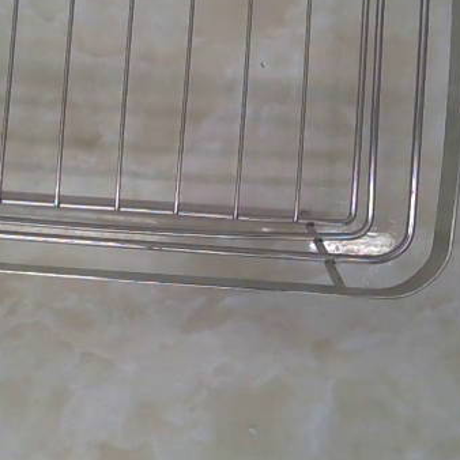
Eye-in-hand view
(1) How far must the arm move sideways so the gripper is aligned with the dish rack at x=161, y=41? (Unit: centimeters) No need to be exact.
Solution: 4 cm left, roughly.
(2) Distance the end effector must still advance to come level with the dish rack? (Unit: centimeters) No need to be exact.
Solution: That'd be 23 cm.
